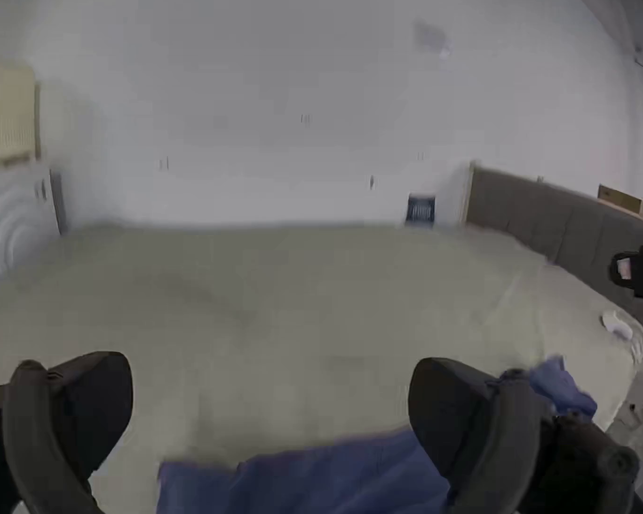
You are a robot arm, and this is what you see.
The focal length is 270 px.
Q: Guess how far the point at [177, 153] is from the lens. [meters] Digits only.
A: 0.993
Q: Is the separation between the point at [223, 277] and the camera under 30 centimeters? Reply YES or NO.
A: NO.
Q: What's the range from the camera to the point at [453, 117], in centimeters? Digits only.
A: 121.9
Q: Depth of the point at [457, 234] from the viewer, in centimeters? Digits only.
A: 116.6
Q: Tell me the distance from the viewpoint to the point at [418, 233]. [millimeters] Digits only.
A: 1189
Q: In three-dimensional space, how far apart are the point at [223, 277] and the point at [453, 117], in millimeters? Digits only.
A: 1384
